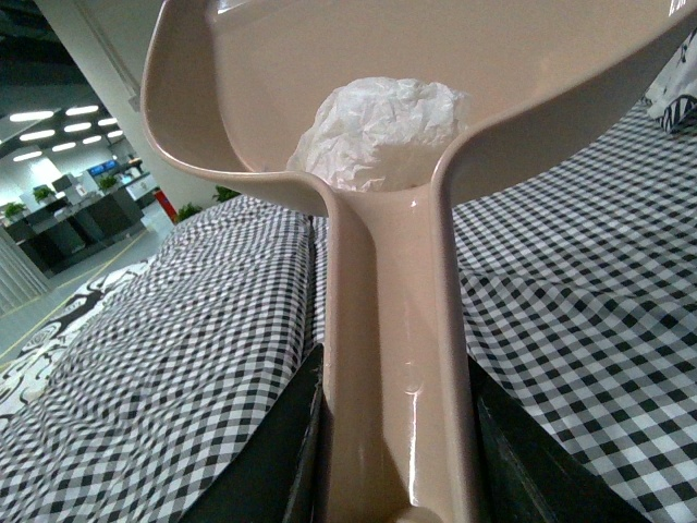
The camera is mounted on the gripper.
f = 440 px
**Say the depth of the trash seen at (376, 131).**
151 mm.

**Where along the depth axis is the surface at (366, 288), counting from the camera?**
101 mm.

**closer to camera: the surface at (514, 248) or the surface at (442, 97)?**
The surface at (442, 97).

**Who's closer to the camera, the surface at (359, 460) or the surface at (505, 244)?**
The surface at (359, 460).

**Need the farther of the surface at (555, 38) and the surface at (529, 228) from the camera.**
The surface at (529, 228).

**What distance separates the surface at (366, 288) from the trash seen at (376, 131)?**
72 mm.

